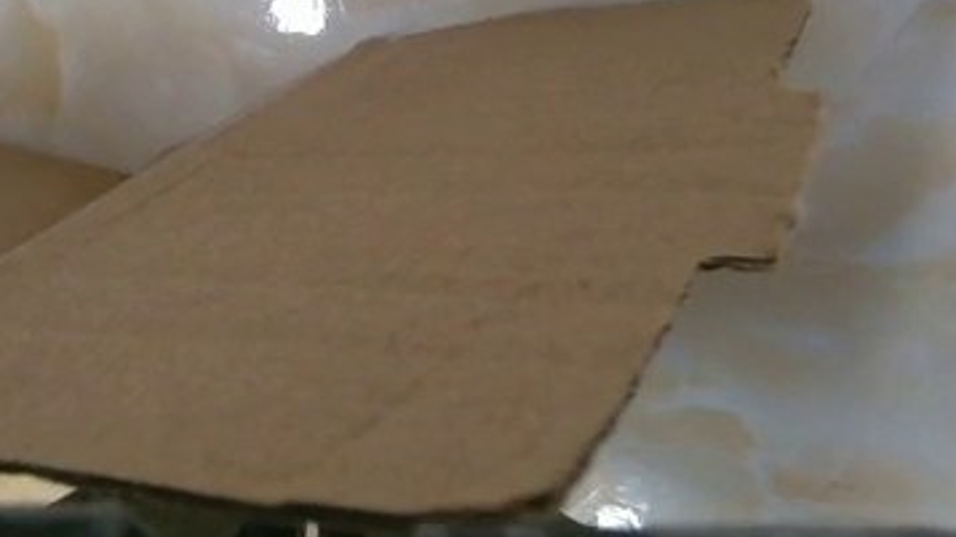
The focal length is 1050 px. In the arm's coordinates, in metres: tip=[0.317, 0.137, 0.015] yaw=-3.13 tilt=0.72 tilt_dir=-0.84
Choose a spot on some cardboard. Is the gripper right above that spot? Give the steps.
Cardboard: at (468, 199)
Spot straight below the gripper: (327, 301)
Offset right in the picture ≈ 0.040 m
Offset up in the picture ≈ 0.042 m
Picture right, in the arm's axes = (cos(yaw), sin(yaw)) = (cos(-3.13), sin(-3.13)) = (-1.000, -0.012)
Picture up, in the arm's axes = (-sin(yaw), cos(yaw)) = (0.012, -1.000)
Move = offset right × picture right + offset up × picture up = 0.040 × (-1.000, -0.012) + 0.042 × (0.012, -1.000) = (-0.039, -0.042) m
Target = tip + move = (0.317, 0.137) + (-0.039, -0.042) = (0.278, 0.095) m
Length of the move = √((-0.039)² + (-0.042)²) = 0.057 m
Lined up (within 0.02 m)? 0.057 ≥ 0.02, so no
